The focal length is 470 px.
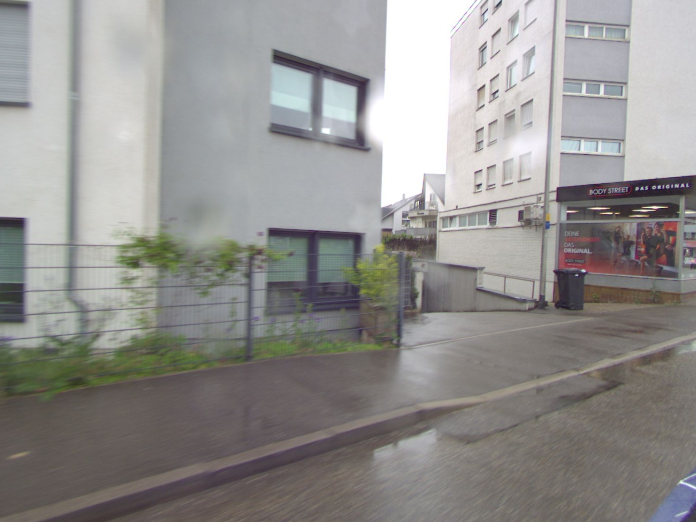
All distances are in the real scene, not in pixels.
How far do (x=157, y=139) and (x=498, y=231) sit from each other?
19099 millimetres

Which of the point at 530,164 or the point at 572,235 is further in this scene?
the point at 530,164

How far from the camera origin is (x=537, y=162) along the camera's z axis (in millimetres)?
25241

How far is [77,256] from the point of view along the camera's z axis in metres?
6.19

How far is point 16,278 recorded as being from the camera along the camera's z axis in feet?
20.7

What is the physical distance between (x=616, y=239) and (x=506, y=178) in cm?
1295

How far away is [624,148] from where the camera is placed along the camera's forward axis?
24.1 m

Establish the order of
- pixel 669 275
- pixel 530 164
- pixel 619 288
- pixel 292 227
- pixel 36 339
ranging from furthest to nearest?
pixel 530 164, pixel 619 288, pixel 669 275, pixel 292 227, pixel 36 339

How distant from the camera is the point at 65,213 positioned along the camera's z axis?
619 cm

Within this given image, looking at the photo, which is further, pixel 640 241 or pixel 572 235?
pixel 572 235

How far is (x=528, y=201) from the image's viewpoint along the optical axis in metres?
22.2

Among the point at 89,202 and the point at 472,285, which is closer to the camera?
the point at 89,202

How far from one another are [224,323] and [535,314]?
734cm

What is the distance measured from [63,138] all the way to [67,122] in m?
0.22

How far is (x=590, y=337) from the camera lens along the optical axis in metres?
8.18

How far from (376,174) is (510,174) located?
23.5 m

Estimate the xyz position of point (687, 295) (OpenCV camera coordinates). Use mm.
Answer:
(10453, 1017, 15046)

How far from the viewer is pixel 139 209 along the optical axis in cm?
633

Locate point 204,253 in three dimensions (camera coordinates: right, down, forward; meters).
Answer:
(-1.47, -0.08, 4.69)

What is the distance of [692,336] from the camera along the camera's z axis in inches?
351

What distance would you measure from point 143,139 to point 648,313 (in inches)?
465

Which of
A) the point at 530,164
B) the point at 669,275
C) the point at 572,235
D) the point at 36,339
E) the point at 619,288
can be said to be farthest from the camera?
the point at 530,164

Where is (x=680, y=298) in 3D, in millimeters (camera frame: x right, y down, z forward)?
(10127, 1100, 14890)
